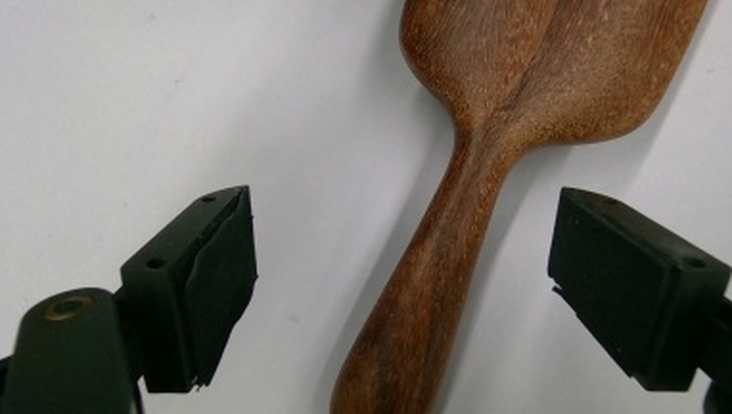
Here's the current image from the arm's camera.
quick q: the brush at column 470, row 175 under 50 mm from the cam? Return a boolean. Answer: false
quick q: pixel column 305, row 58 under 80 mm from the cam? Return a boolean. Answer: false
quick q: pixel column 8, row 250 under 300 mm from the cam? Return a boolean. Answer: true
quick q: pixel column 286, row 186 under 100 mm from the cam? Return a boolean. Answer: false
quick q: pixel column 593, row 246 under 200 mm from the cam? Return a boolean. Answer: true
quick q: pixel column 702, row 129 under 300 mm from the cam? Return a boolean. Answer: true
